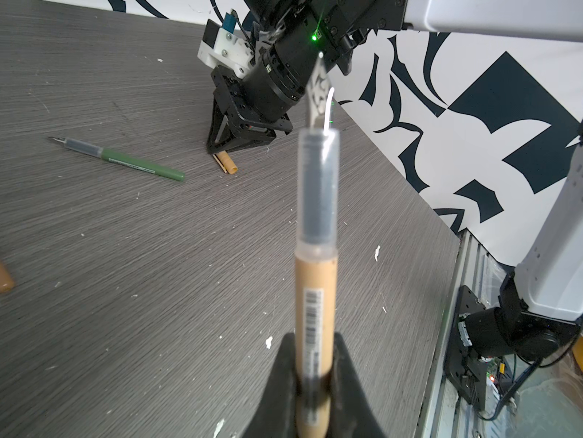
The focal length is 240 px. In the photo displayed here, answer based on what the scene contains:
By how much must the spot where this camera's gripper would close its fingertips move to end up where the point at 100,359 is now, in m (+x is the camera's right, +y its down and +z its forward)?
(-0.151, 0.052, 0.106)

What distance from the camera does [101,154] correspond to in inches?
10.70

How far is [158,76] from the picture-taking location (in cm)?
37.9

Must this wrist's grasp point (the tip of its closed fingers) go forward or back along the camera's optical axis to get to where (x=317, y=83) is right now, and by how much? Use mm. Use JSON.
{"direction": "back", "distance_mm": 43}

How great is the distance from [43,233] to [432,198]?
0.734 m

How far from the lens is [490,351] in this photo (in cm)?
36.0

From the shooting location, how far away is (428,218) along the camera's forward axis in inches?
21.78

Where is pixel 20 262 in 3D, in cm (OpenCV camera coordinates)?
(-21.0, 3.1, 21.0)

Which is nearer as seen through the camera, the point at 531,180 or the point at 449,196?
the point at 531,180

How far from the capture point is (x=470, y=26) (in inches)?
6.95

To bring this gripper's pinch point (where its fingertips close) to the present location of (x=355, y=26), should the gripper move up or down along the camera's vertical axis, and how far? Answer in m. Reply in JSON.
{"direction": "up", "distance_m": 0.201}

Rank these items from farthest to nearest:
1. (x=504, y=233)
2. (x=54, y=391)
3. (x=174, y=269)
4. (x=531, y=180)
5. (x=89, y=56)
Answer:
1. (x=504, y=233)
2. (x=531, y=180)
3. (x=89, y=56)
4. (x=174, y=269)
5. (x=54, y=391)

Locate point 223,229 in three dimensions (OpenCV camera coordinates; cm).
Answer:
(-8.0, 1.1, 30.2)

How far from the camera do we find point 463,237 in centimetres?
59.9

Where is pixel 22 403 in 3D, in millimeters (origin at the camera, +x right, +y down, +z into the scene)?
(-172, 110, 177)

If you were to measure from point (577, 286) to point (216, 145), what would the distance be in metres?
0.469

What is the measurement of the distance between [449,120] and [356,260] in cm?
42.9

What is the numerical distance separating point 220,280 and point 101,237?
114 mm

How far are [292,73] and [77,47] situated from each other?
0.304 m

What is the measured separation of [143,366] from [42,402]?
5.5cm

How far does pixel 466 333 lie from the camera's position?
1.258 ft

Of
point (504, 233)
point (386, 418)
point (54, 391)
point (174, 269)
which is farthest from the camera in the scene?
point (504, 233)

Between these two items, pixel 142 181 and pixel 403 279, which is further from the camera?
pixel 403 279

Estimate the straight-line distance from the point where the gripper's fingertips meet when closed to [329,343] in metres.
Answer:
0.035

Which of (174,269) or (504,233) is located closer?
(174,269)

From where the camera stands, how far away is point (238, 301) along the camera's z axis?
0.878ft

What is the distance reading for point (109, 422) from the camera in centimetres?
18.9
